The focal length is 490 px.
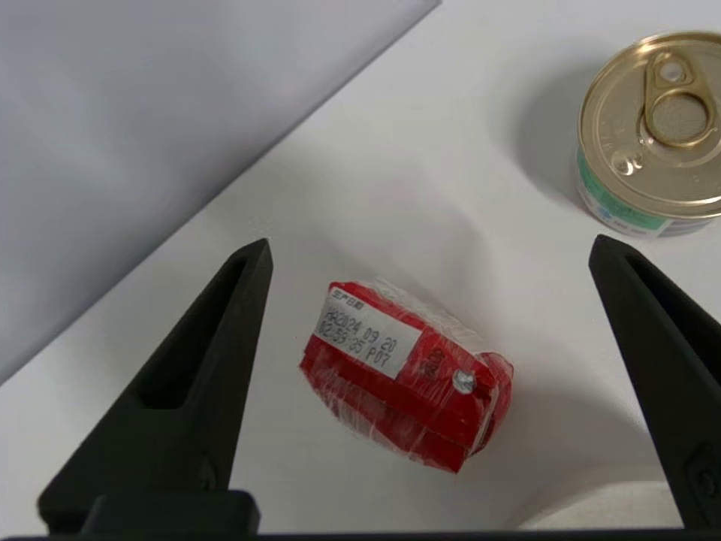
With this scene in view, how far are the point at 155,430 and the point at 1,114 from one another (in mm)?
143

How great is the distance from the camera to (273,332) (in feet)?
0.74

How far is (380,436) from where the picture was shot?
0.397 ft

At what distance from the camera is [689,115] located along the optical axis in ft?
0.51

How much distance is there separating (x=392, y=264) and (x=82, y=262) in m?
0.15

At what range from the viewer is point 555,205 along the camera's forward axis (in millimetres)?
198

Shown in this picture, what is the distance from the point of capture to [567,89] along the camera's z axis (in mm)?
207

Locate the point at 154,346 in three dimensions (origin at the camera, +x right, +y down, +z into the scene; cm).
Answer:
(-10.0, 3.7, 24.4)

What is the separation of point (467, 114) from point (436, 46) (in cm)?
4.1

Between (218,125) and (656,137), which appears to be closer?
(656,137)

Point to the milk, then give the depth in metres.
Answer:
[404,376], 0.116 metres

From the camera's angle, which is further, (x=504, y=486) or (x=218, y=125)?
(x=218, y=125)

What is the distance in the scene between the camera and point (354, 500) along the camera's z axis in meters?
0.20

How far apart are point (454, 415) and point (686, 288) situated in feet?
0.41

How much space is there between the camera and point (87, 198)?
21.1 cm

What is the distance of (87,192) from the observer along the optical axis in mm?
208

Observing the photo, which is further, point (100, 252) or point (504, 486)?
point (100, 252)

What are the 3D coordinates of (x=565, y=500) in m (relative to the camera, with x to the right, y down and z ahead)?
(0.073, 0.082, 0.165)
